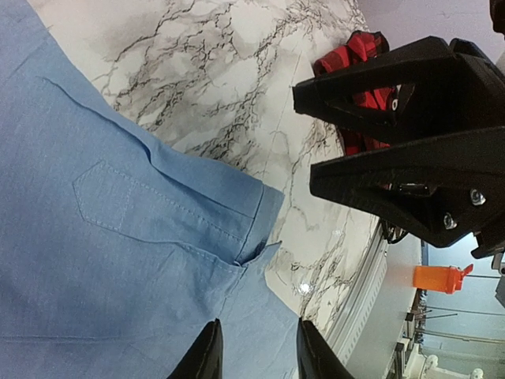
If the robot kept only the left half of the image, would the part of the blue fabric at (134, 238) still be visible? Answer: yes
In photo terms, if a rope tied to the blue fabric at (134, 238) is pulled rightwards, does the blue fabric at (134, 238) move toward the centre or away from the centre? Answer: toward the centre
